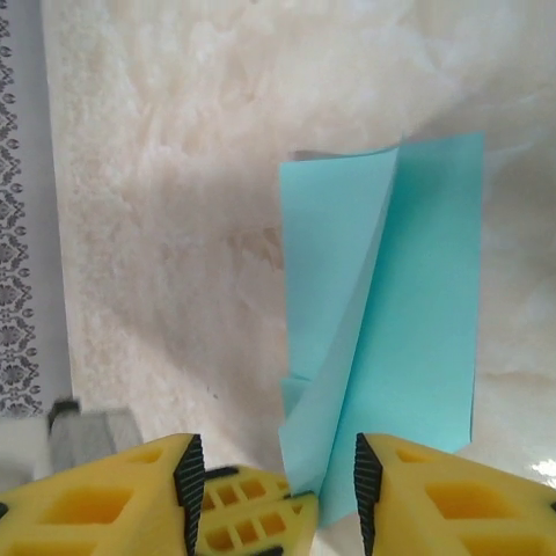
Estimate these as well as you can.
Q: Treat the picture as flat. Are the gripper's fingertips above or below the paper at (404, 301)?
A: below
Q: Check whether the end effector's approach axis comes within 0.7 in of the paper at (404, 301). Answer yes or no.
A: no
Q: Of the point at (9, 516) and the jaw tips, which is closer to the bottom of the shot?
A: the point at (9, 516)
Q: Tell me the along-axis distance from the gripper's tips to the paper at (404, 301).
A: around 3.0 in
